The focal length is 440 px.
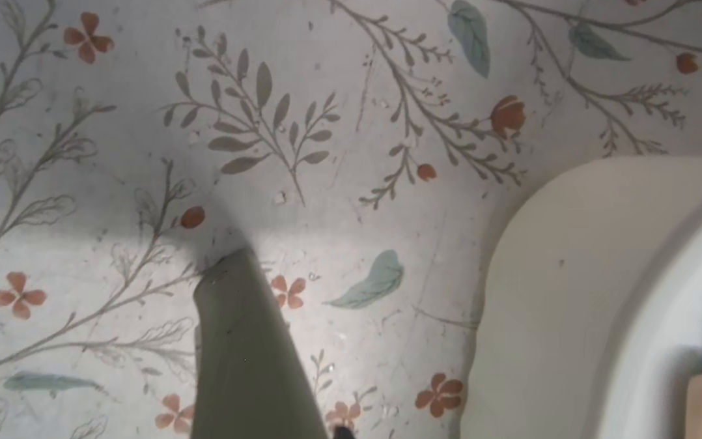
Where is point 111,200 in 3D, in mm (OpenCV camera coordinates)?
(-73, -5, 122)

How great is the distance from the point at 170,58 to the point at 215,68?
13mm

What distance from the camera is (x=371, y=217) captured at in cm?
14.6

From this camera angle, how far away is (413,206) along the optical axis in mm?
149

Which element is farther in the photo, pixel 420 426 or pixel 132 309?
pixel 420 426

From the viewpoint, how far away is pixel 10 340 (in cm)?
12.3

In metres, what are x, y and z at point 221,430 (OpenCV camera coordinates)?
(-0.027, 0.040, 0.087)

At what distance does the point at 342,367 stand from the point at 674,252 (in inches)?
3.88

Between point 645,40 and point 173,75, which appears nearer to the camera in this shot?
point 173,75

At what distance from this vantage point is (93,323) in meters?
0.129

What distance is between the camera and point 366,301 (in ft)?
0.502

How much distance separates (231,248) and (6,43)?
84 millimetres

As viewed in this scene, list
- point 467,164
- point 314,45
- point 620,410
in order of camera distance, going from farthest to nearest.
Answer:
1. point 467,164
2. point 314,45
3. point 620,410

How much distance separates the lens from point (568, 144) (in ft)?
0.521

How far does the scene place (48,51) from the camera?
0.355 ft

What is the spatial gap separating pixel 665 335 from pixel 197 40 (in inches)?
7.70

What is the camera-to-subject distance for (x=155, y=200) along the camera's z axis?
0.126 meters

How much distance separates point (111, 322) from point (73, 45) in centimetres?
7.9

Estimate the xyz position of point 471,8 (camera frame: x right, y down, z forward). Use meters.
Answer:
(0.035, -0.060, 0.139)

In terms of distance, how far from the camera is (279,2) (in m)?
0.123

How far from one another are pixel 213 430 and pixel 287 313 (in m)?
0.060

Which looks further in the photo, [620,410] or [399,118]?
[399,118]

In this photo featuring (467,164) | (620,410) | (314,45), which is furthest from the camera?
(467,164)
